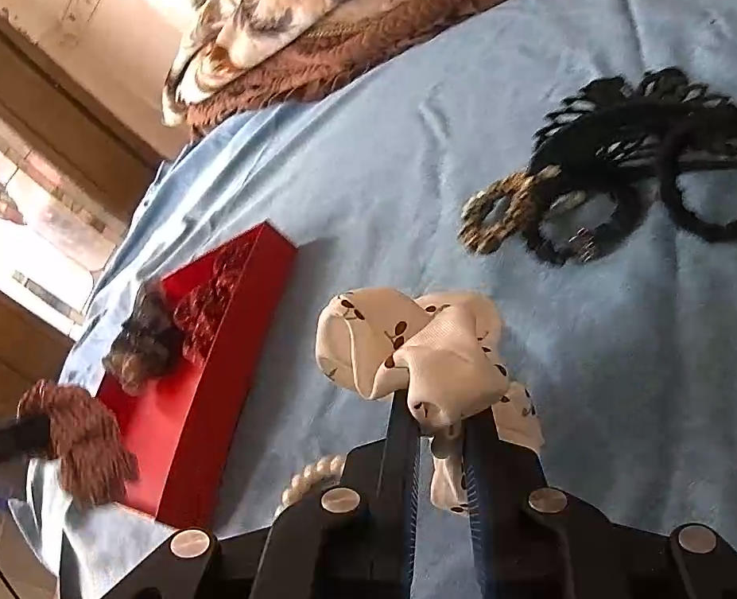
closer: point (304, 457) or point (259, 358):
point (304, 457)
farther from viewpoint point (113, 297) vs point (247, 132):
point (113, 297)
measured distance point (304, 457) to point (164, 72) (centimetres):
126.0
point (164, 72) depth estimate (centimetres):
115.5
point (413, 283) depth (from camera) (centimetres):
27.0
